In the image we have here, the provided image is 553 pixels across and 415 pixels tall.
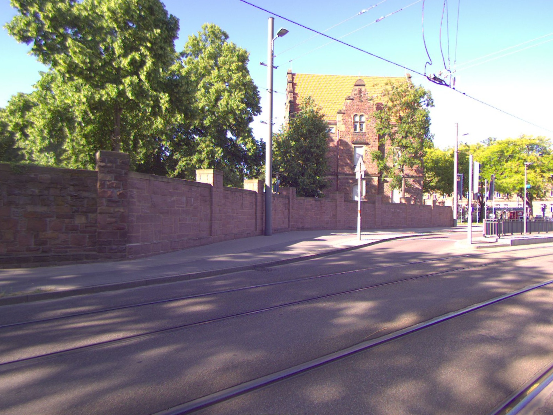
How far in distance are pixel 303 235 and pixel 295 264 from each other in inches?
297

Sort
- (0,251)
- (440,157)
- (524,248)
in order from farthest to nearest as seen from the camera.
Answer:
(440,157), (524,248), (0,251)

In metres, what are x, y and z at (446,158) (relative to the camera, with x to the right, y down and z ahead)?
(29.89, -8.32, 60.50)

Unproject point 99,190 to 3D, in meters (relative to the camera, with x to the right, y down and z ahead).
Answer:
(-4.54, -0.42, 8.66)

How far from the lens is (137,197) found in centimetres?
942

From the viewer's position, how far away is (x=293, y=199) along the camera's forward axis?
21795 mm

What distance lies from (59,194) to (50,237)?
102 cm

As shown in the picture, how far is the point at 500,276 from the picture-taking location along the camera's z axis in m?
8.13

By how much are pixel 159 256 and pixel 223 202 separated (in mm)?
4826

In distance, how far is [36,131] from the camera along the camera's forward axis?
49.2 feet

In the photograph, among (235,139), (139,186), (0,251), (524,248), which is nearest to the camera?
(0,251)

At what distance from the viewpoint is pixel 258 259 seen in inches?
376

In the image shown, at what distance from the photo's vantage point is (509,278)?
26.0ft

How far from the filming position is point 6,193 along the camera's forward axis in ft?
25.2

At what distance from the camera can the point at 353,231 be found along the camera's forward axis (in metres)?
20.3

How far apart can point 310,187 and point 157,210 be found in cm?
1708

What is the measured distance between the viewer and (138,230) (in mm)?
9495

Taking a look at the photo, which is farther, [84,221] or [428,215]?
[428,215]

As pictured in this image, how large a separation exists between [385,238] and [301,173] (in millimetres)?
11331

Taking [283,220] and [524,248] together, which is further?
[283,220]

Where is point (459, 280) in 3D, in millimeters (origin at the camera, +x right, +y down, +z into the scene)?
(4053, 1564, 7574)

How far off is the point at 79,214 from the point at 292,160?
18.5 meters

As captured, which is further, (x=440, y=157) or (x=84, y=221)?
(x=440, y=157)
